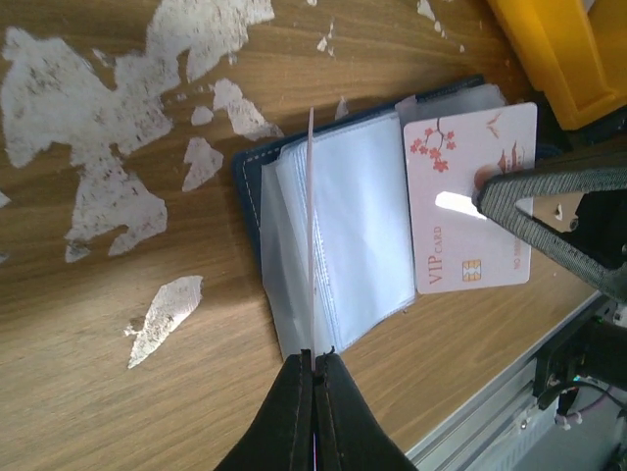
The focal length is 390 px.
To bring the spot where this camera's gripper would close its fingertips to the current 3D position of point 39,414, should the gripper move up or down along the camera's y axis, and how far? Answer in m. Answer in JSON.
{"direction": "down", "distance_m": 0.019}

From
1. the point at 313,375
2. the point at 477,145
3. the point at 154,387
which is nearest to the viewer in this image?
the point at 313,375

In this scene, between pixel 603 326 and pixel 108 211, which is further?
pixel 603 326

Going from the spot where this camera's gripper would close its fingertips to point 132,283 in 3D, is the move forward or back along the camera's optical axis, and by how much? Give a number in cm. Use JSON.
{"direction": "forward", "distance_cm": 3.0}

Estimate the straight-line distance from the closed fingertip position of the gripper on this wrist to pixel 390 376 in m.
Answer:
0.144

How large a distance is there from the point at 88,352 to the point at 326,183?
10.0 centimetres

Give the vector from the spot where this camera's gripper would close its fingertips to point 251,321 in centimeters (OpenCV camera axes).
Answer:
(-2.5, -0.1, 6.1)

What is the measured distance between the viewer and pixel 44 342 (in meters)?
0.113

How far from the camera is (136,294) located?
0.414 ft

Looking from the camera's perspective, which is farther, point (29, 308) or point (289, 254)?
point (289, 254)

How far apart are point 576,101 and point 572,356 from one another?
0.287 meters

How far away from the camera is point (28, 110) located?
3.93 inches

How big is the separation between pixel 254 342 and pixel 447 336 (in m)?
0.150

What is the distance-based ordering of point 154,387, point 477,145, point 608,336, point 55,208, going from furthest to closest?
point 608,336 > point 477,145 > point 154,387 > point 55,208

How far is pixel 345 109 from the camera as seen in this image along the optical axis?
16.4 centimetres

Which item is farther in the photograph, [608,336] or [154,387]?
[608,336]

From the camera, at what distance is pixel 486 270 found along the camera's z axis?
188mm

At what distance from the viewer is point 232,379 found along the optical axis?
157 millimetres

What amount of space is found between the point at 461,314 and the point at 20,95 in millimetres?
256

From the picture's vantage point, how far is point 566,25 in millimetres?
184

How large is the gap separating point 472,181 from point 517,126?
0.093 feet

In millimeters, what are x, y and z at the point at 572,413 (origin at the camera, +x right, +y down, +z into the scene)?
(315, 210, 460)

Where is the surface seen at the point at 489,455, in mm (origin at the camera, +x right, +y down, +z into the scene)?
(156, 190, 335)

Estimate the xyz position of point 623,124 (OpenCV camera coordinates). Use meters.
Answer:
(0.192, -0.071, 0.234)

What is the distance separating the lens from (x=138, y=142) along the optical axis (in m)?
0.117

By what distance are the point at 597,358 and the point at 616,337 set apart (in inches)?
1.15

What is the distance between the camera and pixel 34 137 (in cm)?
10.2
